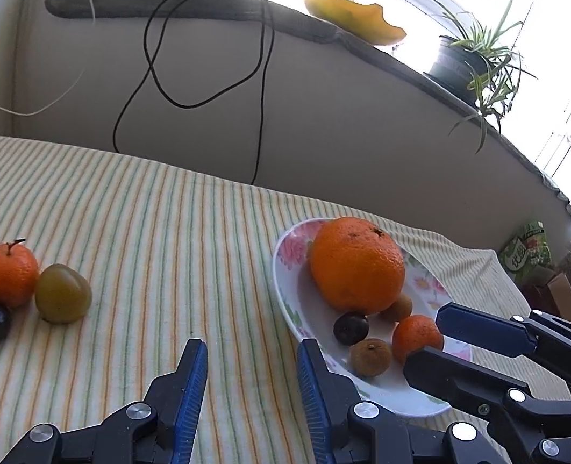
| the surface at (177,187) camera range | 28.4 cm. |
| closest between the surface at (44,58) and the surface at (144,206) | The surface at (144,206). |
| farther from camera (the surface at (443,326) vs the surface at (210,235)) | The surface at (210,235). |
